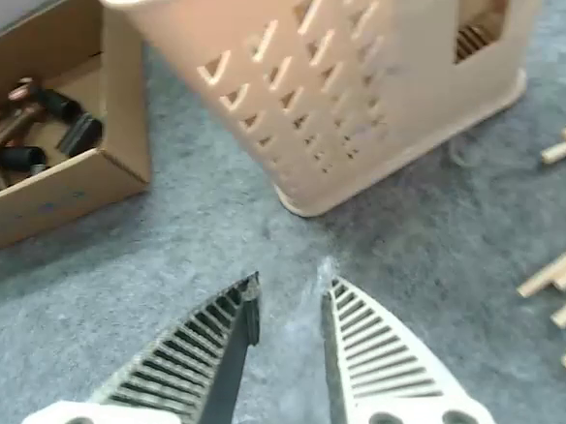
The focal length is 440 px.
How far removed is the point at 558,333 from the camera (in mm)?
188

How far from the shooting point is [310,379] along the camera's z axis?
21.6cm

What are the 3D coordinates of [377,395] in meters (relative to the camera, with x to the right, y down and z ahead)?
(0.018, 0.035, 0.083)

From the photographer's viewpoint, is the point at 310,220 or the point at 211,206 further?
the point at 211,206

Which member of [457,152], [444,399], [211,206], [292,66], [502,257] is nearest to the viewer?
[444,399]

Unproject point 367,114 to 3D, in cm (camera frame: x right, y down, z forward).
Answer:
(3.6, -4.2, 18.9)

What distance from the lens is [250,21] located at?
0.123 m

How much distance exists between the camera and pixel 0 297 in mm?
308

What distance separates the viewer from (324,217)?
0.799ft

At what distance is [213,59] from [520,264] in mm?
163

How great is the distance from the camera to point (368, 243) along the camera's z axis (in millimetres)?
230

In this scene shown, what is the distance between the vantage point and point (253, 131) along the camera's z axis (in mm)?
166

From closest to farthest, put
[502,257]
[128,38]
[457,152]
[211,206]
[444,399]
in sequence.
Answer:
[444,399]
[502,257]
[457,152]
[211,206]
[128,38]

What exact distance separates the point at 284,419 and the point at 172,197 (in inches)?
5.93

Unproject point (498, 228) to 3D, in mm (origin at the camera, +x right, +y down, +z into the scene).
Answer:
(102, 8, 210)

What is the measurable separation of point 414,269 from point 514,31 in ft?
0.370

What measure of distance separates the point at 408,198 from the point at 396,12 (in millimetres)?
107

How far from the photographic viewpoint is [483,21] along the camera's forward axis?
0.179 metres

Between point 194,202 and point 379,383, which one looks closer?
point 379,383

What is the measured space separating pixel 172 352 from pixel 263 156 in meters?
0.105

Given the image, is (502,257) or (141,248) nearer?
(502,257)

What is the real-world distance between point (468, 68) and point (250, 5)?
116 mm

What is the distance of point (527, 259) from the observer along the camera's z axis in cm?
20.1
